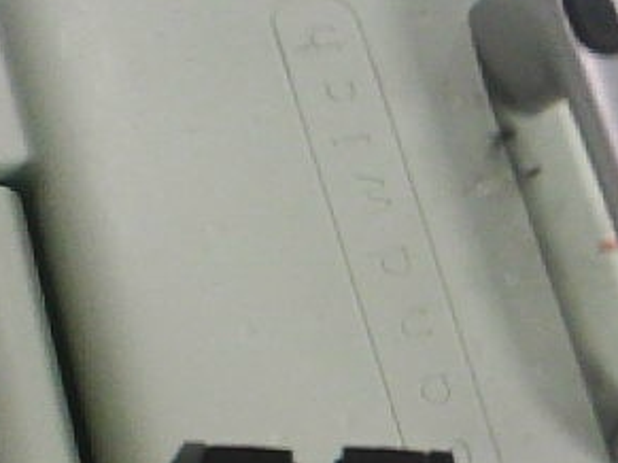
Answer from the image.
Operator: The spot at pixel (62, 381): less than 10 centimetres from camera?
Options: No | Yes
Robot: No
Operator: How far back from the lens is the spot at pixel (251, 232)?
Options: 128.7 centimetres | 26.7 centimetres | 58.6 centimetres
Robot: 26.7 centimetres
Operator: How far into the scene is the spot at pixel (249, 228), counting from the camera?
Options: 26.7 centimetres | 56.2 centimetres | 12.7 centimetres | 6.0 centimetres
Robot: 26.7 centimetres
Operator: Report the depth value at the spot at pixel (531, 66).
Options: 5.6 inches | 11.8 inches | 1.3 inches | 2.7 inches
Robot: 11.8 inches
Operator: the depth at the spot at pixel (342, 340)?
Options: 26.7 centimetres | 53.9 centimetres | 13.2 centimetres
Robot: 26.7 centimetres
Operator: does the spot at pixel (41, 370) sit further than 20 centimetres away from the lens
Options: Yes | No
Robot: Yes
